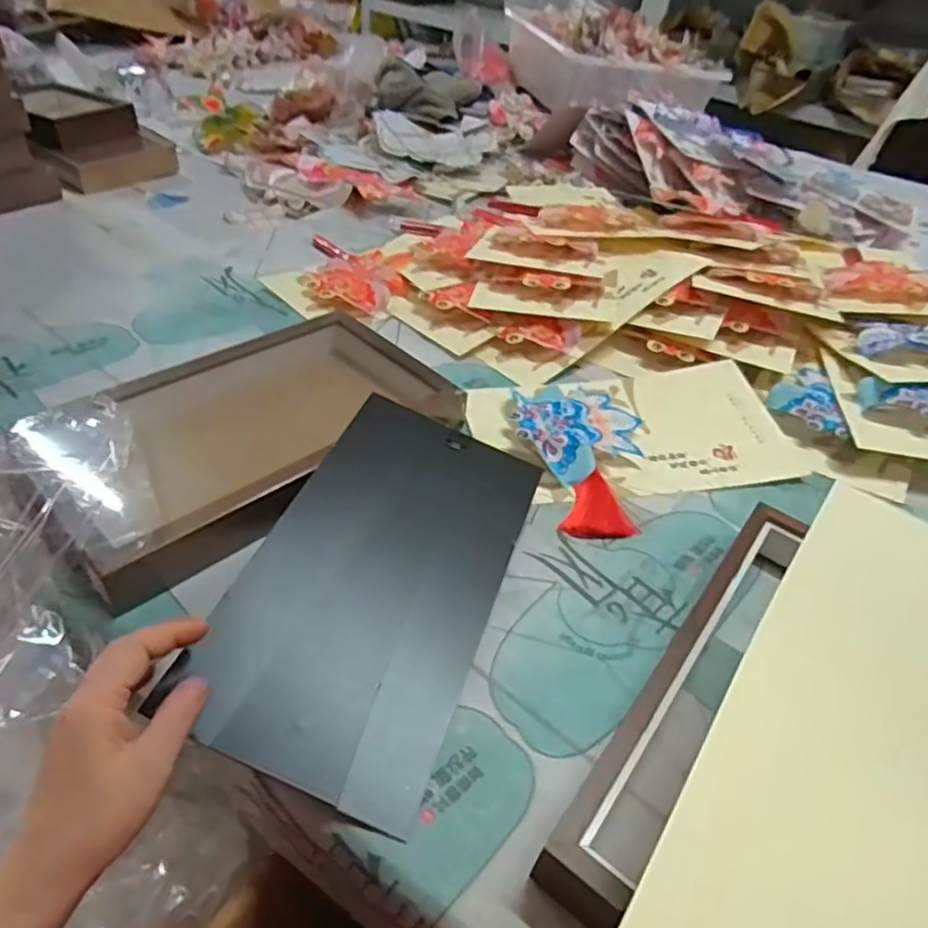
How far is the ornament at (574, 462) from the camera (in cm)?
62.2
